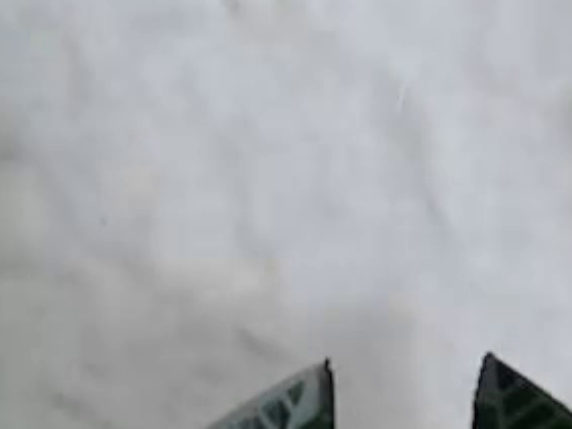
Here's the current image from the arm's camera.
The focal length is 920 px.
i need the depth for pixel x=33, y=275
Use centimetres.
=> 15.8
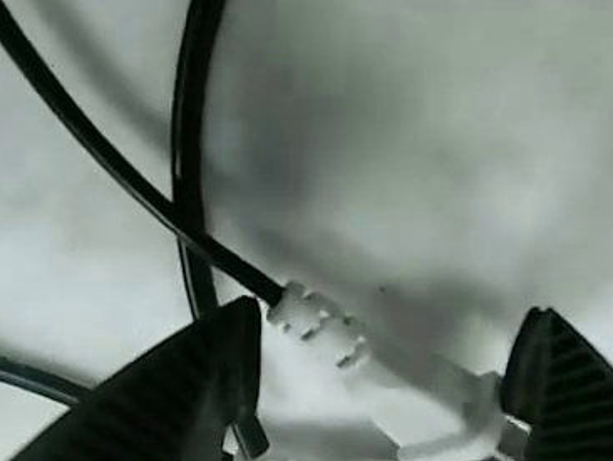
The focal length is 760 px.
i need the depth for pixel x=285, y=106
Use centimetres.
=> 11.5
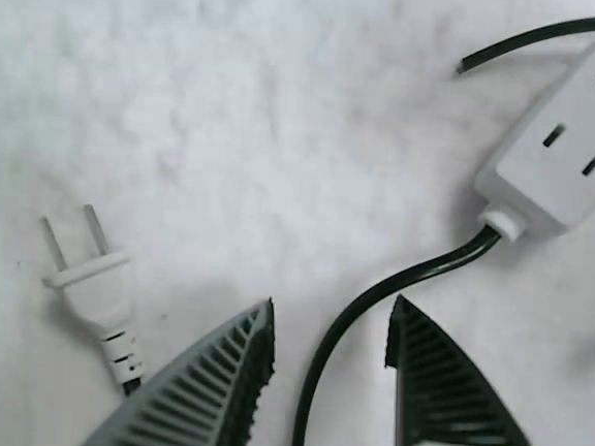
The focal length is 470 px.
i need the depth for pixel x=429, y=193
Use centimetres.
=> 12.9
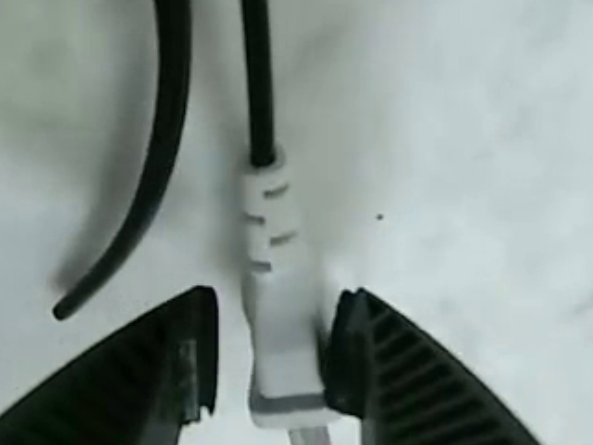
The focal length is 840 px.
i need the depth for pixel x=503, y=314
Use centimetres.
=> 13.7
